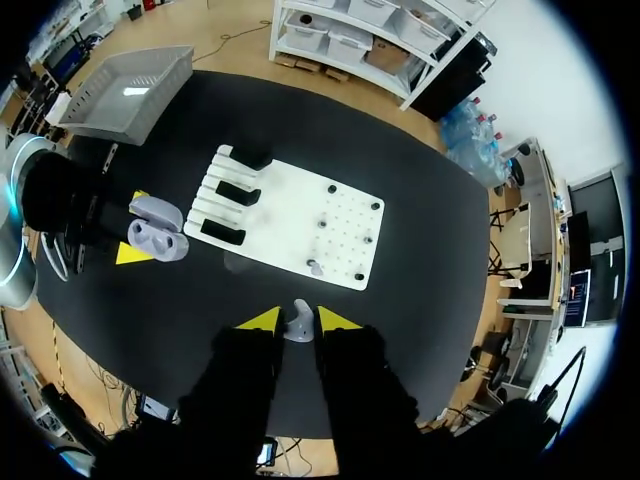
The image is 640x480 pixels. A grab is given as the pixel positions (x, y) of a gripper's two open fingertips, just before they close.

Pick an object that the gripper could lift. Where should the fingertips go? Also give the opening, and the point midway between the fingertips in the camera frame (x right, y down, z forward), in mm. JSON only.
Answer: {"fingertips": [[203, 217], [253, 241]], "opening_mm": 82, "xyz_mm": [-112, -6, 284]}

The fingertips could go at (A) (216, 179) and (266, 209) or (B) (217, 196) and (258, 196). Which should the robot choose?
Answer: A

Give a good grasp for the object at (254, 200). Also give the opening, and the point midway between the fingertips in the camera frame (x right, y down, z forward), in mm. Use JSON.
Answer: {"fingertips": [[233, 210], [243, 184]], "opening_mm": 42, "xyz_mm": [-99, -52, 293]}

